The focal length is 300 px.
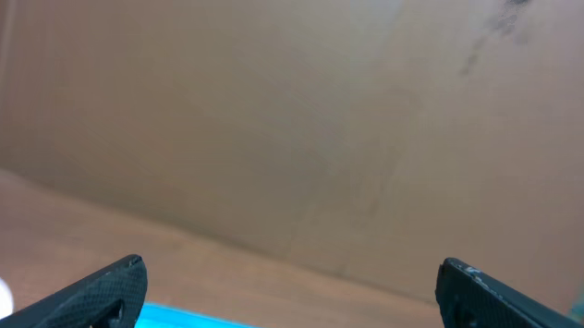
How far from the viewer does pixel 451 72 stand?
0.597 m

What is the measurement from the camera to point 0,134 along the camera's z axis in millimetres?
580

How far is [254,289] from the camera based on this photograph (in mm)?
518

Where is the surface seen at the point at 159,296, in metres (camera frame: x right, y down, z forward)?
(-0.186, 0.185, 0.417)

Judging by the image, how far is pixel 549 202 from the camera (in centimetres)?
70.2

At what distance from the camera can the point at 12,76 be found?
55.5cm

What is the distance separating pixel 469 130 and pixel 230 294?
575 mm

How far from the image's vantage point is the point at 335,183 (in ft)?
2.084

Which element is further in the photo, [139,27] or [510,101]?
[510,101]

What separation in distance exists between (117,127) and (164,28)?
211 millimetres

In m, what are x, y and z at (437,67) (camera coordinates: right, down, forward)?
(0.289, -0.191, 0.592)

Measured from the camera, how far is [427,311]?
2.243 ft

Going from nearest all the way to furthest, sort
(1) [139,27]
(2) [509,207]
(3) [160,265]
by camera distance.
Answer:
1. (3) [160,265]
2. (1) [139,27]
3. (2) [509,207]

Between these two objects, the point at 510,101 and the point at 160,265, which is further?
the point at 510,101

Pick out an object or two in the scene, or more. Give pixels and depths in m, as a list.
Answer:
- cardboard wall (291, 118): 0.593 m

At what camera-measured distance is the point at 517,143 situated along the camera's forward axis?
2.141 ft

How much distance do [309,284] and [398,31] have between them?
1.716 feet

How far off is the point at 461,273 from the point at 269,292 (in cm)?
49.3
